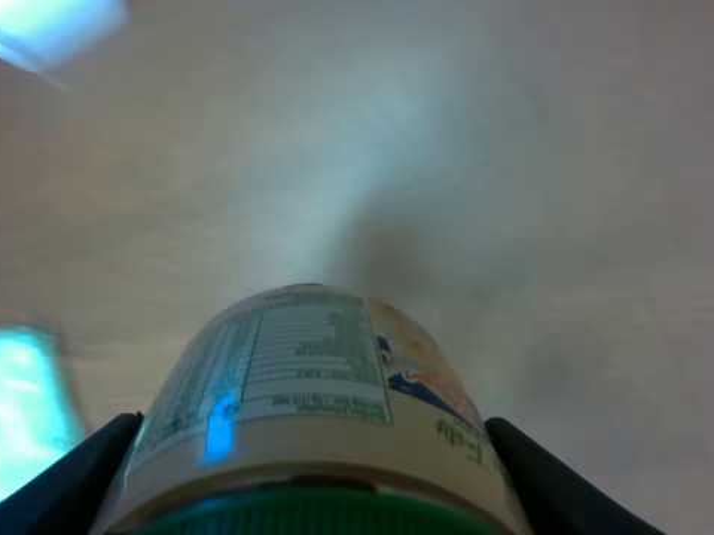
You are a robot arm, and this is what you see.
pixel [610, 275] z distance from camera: 12 inches
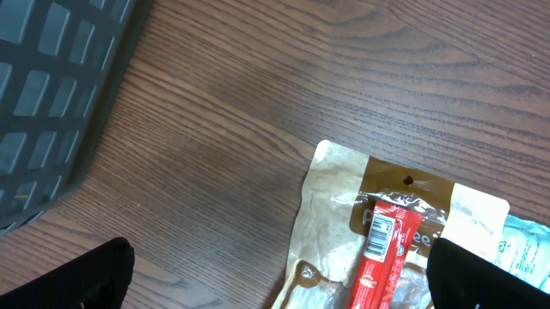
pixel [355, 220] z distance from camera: 9 inches
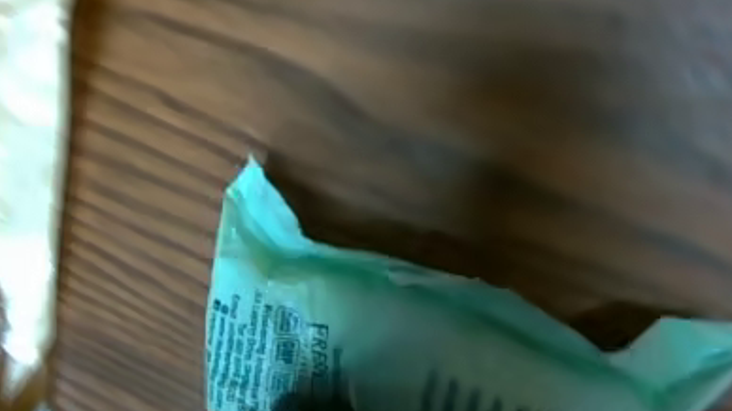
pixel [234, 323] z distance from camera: 4 inches
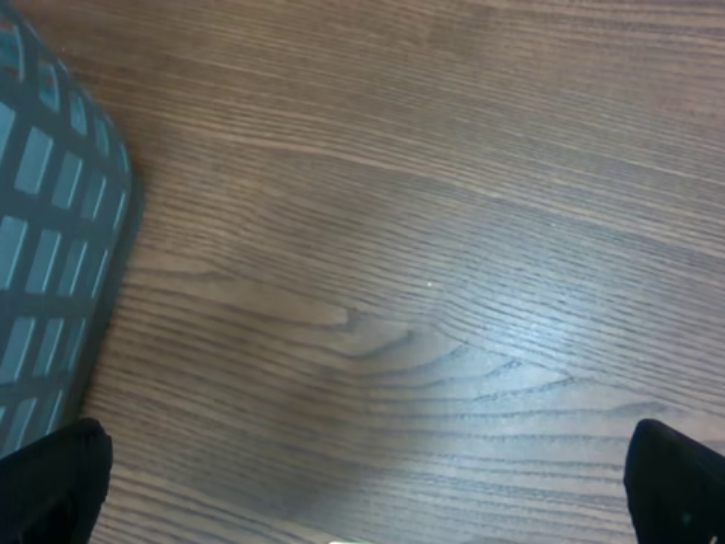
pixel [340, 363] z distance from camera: 11 inches
